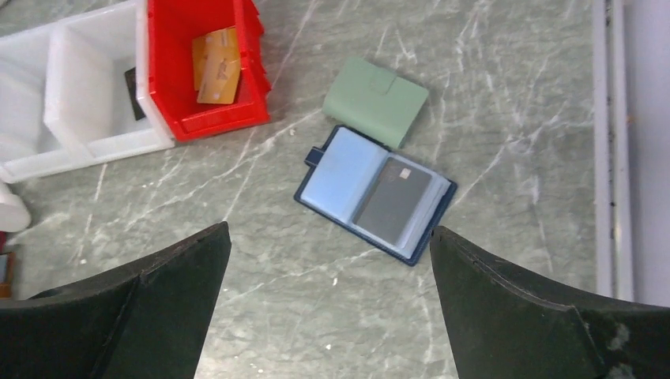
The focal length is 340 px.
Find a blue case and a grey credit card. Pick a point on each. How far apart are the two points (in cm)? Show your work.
Blue case: pixel (350, 165), depth: about 38.6 cm
Grey credit card: pixel (385, 212), depth: about 36.9 cm
Difference in the image plane: about 6.4 cm
Depth difference = 38.6 - 36.9 = 1.7 cm
Total distance = sqrt(difference in the image plane^2 + depth difference^2) = sqrt(6.4^2 + 1.7^2) = 6.6 cm
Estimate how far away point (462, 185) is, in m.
0.379
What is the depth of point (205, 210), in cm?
42.3
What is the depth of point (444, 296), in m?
0.127
